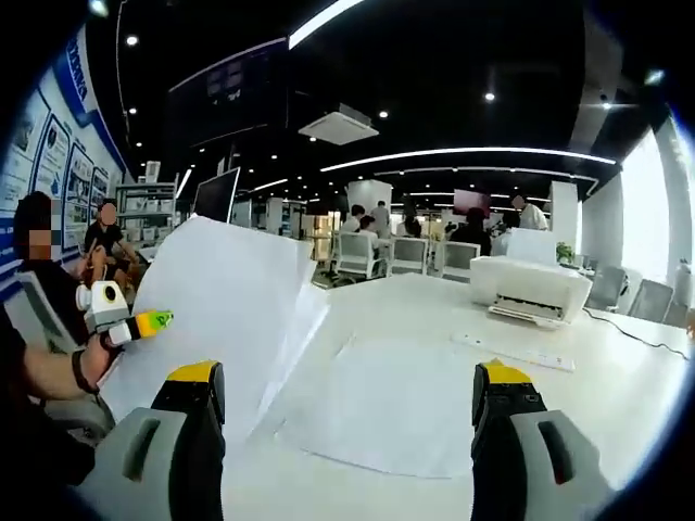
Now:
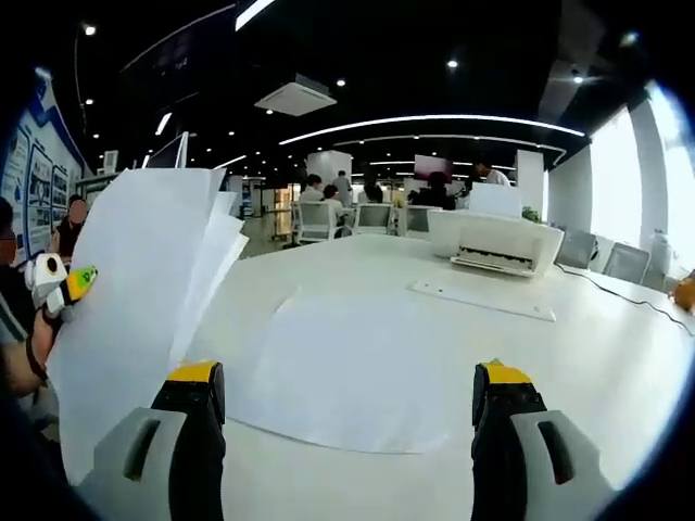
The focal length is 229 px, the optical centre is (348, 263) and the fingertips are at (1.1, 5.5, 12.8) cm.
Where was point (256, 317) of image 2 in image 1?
[318, 360]
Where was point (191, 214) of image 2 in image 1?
[279, 282]
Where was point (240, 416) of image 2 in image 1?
[311, 446]
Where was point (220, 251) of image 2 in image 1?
[308, 321]
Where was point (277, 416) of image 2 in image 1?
[340, 446]
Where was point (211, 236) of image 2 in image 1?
[300, 308]
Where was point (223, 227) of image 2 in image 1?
[309, 299]
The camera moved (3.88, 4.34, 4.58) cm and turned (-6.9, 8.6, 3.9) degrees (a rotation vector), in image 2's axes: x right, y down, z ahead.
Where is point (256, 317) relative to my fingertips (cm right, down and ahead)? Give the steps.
Match in image 1: (318, 360)
Lens distortion: too large to triangulate
Depth by eye ≈ 30.2 cm
Right of the camera ≈ -13.0 cm
Down from the camera ≈ 7.7 cm
From the fingertips = (right, down, depth) - fingertips = (-13.0, 7.7, 30.2) - (1.1, 5.5, 12.8) = (-14.1, 2.2, 17.4) cm
Would the fingertips close on that exact spot? no
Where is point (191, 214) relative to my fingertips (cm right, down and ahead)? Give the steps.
Match in image 1: (279, 282)
Lens distortion: too large to triangulate
Depth by eye ≈ 16.4 cm
Right of the camera ≈ -13.7 cm
Down from the camera ≈ -4.3 cm
From the fingertips = (right, down, depth) - fingertips = (-13.7, -4.3, 16.4) - (1.1, 5.5, 12.8) = (-14.8, -9.8, 3.6) cm
Would the fingertips close on that exact spot? no
